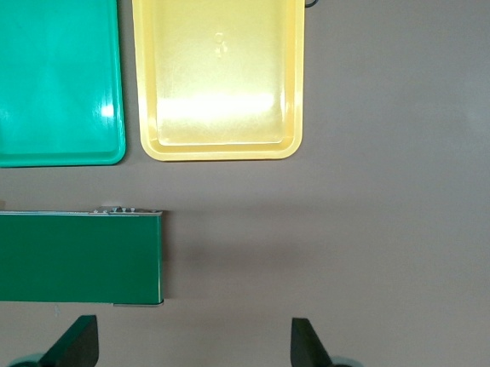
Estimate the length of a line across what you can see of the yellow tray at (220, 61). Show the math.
Physical size ~ 26.3 cm
Edges: (137, 80), (302, 80)
Size in pixels = 302 - 137 = 165 px
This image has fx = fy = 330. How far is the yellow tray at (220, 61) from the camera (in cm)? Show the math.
Distance from the camera = focal length * physical size / size in pixels = 330 * 26.3 / 165 = 52.6 cm
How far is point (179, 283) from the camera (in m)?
0.608
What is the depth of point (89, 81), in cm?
54.9
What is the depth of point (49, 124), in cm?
56.2
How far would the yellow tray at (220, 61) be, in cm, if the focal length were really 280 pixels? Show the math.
Distance from the camera = focal length * physical size / size in pixels = 280 * 26.3 / 165 = 44.6 cm
